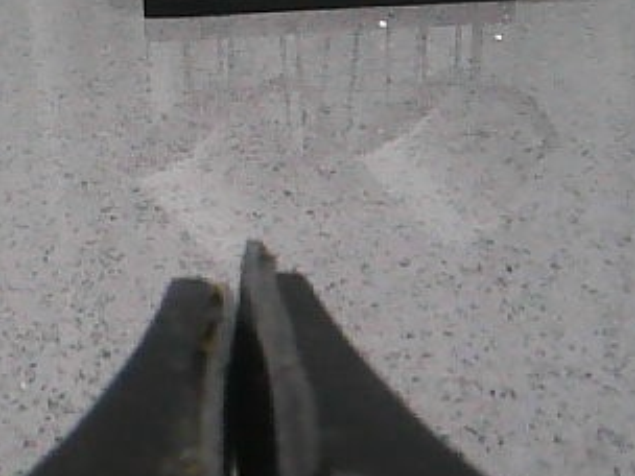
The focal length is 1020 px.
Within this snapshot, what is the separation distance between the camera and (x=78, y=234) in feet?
1.17

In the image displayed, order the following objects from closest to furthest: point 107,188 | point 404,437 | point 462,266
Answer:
point 404,437
point 462,266
point 107,188

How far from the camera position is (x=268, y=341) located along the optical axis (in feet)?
0.34

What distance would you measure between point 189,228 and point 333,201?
56mm

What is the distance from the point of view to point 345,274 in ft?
1.10

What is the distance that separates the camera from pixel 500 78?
19.66 inches

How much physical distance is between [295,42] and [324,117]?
0.359 feet

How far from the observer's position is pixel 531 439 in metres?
0.27

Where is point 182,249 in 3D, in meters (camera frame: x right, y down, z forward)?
(-0.046, 0.004, 0.350)

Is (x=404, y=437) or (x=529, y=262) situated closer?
(x=404, y=437)

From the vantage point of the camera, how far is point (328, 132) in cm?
43.9

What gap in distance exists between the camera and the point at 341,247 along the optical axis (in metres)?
0.35

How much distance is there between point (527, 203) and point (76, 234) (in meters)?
0.16

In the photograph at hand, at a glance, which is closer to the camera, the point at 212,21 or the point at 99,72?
the point at 99,72

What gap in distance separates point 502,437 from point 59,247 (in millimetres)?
163

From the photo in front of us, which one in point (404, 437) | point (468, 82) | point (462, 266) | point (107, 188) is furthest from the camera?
point (468, 82)

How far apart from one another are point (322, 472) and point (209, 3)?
0.54 meters

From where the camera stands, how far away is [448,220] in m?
0.37

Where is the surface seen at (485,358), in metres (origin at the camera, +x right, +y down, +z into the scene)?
(0.046, 0.033, 0.298)

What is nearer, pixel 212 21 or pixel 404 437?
pixel 404 437

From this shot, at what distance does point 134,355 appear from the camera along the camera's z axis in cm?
10.0

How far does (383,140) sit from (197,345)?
33.7 cm

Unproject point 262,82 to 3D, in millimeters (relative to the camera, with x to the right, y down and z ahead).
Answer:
(-27, -76, 494)
